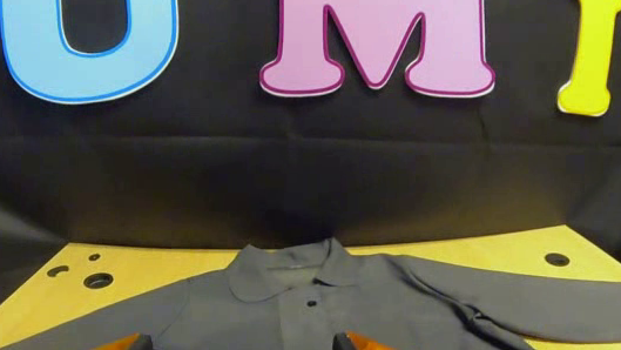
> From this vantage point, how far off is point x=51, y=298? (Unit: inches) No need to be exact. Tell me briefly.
The camera sees point x=51, y=298 at a depth of 19 inches.
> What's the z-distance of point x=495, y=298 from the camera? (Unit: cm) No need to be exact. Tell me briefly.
Along the camera's viewing axis, point x=495, y=298 is 49 centimetres out.
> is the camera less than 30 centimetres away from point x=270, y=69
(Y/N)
N
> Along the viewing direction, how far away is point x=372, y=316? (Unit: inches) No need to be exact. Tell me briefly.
In camera coordinates, point x=372, y=316 has a depth of 20 inches.
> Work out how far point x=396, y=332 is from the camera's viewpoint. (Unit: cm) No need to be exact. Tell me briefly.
The estimated depth of point x=396, y=332 from the camera is 46 centimetres.
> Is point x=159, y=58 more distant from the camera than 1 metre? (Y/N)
N
